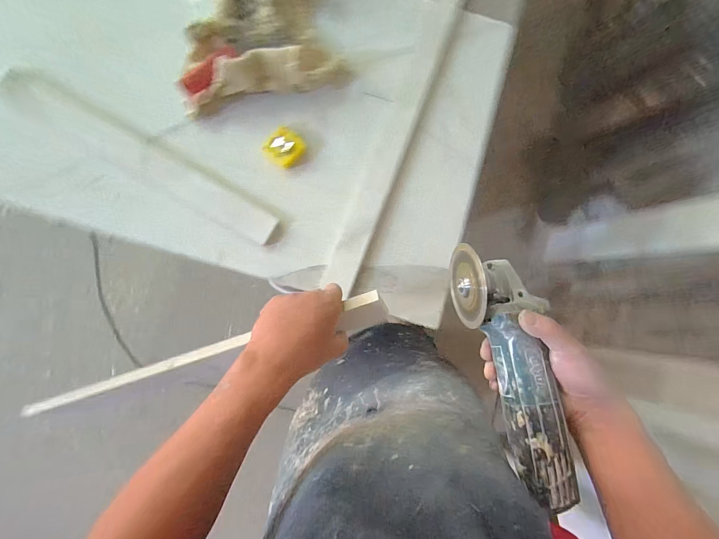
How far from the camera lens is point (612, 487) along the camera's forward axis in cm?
31.8

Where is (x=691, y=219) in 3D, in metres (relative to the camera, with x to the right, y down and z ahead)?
(0.981, -0.147, 0.959)

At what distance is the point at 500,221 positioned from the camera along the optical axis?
4.625ft

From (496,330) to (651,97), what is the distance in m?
1.387

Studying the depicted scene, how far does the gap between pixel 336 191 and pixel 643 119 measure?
4.404 feet

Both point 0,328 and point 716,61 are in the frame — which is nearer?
point 716,61

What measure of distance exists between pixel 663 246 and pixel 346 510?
1.323 meters

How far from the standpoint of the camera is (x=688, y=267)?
3.339 feet

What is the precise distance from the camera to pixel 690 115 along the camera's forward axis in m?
1.084

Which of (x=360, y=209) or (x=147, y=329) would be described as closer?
(x=360, y=209)

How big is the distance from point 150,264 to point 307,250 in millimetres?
967

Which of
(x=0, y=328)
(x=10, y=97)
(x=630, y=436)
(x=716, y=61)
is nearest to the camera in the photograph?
(x=630, y=436)

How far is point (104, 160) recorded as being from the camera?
589 millimetres

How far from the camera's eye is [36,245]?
48.07 inches

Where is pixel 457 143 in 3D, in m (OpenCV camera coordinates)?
(0.175, -0.225, 0.580)

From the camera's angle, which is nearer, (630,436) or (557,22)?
(630,436)

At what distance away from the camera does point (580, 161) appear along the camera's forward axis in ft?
4.685

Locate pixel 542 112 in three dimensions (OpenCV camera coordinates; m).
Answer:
(0.831, -0.716, 1.477)

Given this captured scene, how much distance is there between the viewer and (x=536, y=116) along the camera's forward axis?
4.905 feet

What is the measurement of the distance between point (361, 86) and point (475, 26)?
25.0 cm

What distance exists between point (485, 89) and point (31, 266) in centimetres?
160.2

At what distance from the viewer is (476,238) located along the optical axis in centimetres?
147.2

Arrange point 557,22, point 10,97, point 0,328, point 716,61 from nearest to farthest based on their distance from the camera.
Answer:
1. point 10,97
2. point 716,61
3. point 0,328
4. point 557,22
